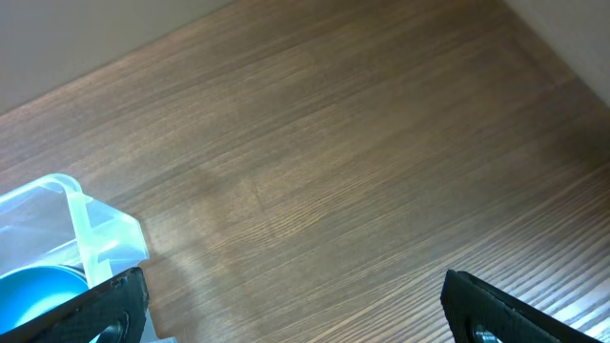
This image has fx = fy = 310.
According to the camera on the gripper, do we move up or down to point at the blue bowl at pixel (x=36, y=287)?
down
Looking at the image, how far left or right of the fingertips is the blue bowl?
left 304 millimetres
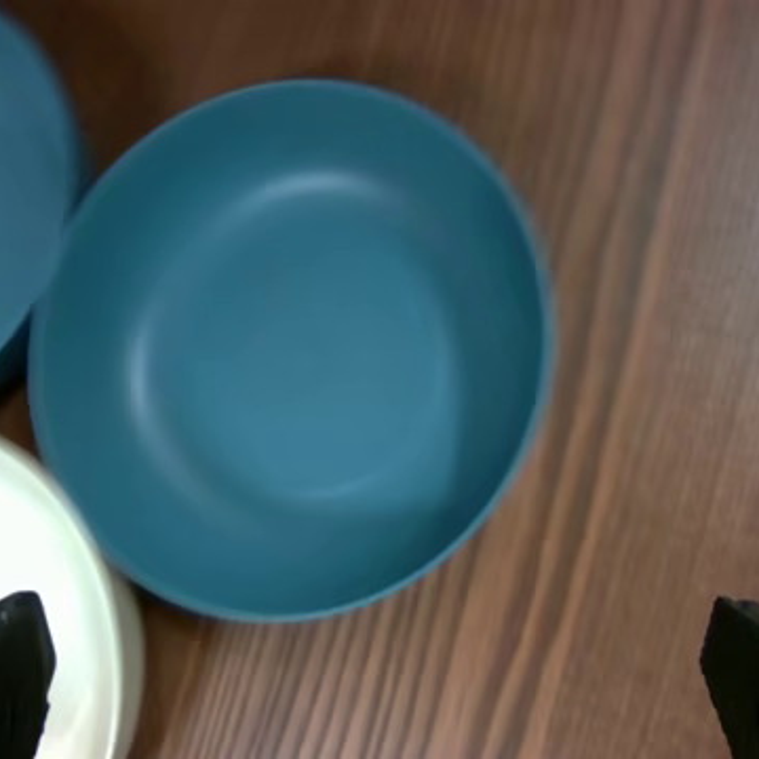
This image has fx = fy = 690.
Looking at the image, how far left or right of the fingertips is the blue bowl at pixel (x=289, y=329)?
left 46 millimetres
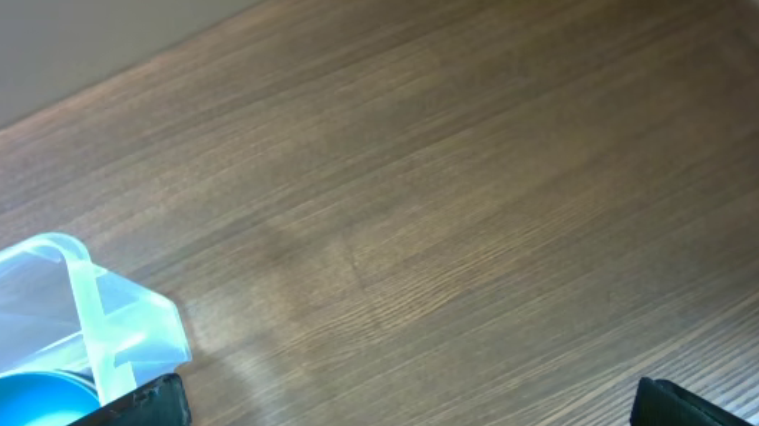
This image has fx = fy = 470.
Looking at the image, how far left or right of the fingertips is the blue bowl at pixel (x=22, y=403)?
left 304 millimetres
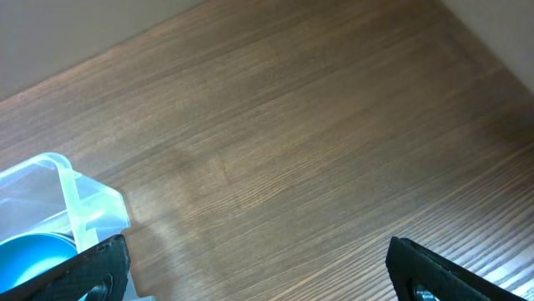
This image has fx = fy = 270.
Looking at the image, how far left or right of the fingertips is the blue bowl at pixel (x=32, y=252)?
left 304 millimetres
